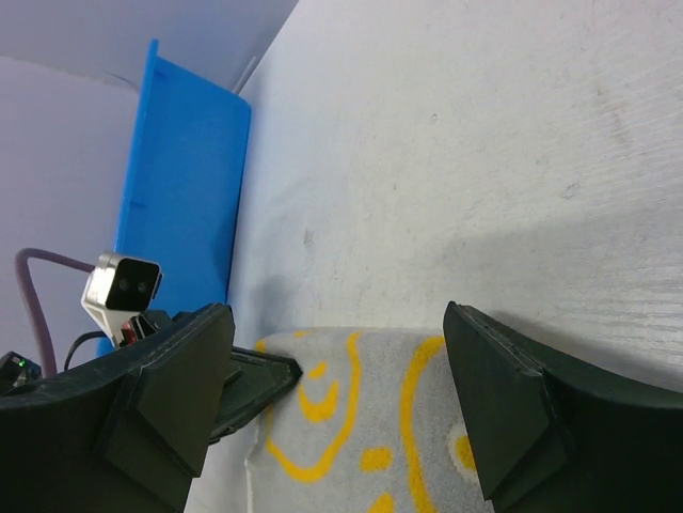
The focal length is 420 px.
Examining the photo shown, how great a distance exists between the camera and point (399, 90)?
23.1 centimetres

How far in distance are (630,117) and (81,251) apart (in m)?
0.774

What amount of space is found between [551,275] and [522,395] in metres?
0.056

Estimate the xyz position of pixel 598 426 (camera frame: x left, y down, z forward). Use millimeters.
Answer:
(-39, 26, 63)

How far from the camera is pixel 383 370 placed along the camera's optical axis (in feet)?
0.661

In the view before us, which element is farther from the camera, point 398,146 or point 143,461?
point 398,146

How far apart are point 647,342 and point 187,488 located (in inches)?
4.90

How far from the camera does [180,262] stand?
0.467 metres

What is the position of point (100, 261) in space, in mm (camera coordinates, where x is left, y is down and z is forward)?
(185, 5, 323)

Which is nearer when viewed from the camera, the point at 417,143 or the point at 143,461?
the point at 143,461

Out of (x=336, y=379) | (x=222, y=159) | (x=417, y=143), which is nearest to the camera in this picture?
(x=417, y=143)

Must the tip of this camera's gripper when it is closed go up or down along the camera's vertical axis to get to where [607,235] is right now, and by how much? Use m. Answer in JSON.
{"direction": "up", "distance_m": 0.024}

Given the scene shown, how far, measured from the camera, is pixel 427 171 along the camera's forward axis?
19.6 cm

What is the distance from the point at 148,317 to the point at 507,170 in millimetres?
259

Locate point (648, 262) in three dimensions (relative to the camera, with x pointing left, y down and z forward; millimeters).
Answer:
(-80, 2, 107)

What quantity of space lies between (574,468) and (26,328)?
789 millimetres

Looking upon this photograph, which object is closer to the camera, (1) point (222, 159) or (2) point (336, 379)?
(2) point (336, 379)

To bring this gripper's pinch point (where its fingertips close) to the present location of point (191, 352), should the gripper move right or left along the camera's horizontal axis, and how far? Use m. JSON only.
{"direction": "left", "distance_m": 0.036}

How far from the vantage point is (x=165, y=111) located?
463mm

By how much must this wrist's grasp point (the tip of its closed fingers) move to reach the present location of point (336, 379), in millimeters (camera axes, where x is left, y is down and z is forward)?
(-1, 52, 90)

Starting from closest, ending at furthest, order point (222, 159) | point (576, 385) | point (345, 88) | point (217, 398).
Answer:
point (576, 385), point (217, 398), point (345, 88), point (222, 159)

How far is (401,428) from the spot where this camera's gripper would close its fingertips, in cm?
7.2

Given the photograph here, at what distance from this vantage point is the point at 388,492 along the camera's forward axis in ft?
0.600

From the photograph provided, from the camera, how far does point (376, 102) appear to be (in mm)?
252

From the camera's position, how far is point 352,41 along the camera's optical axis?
11.72 inches

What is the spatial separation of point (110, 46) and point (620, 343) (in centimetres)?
74.6

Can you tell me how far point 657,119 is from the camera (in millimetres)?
111
